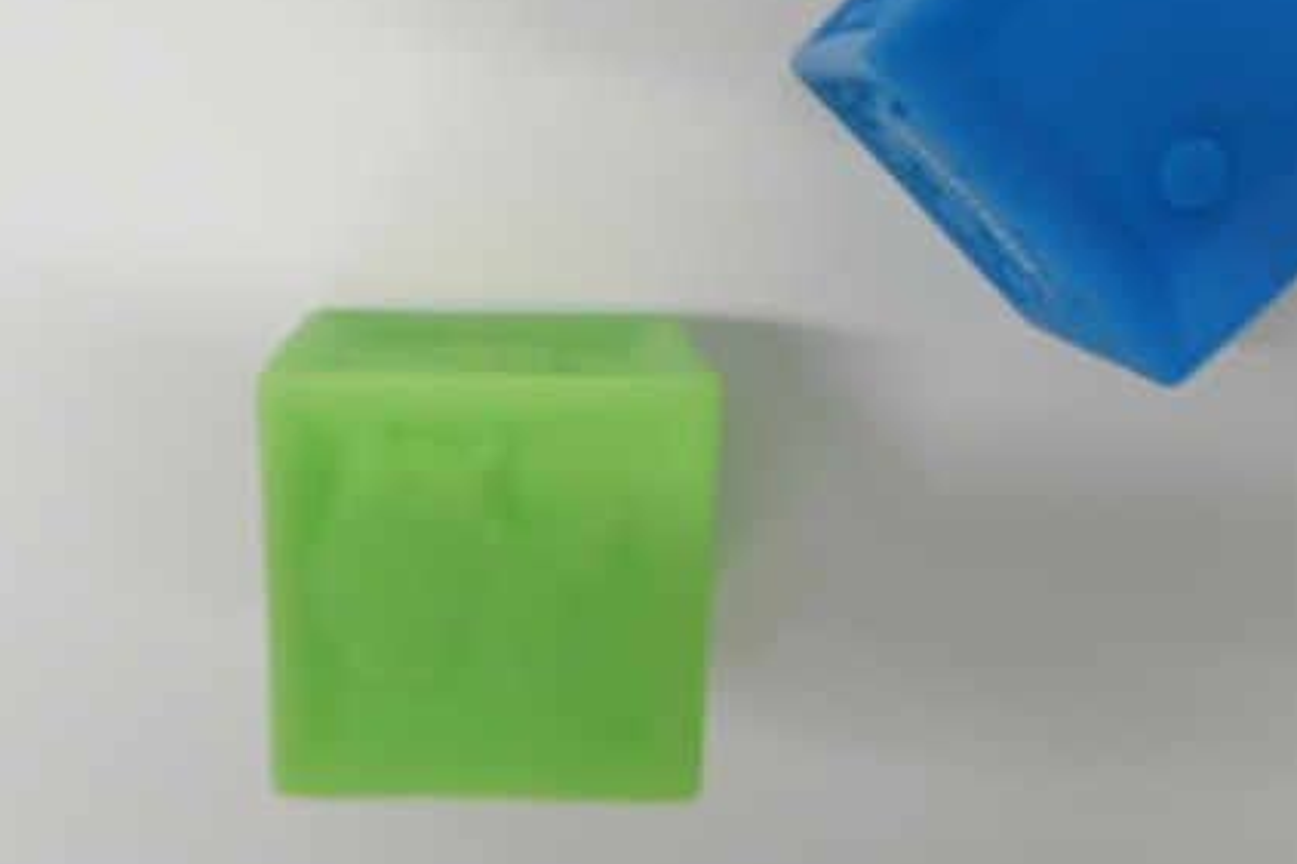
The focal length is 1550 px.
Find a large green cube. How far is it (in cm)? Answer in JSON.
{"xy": [487, 484], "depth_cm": 18.5}
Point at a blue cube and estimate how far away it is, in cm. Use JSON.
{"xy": [1147, 63], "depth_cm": 17.3}
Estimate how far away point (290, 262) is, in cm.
22.8
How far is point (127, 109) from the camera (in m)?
0.22
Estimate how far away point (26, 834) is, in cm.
25.4
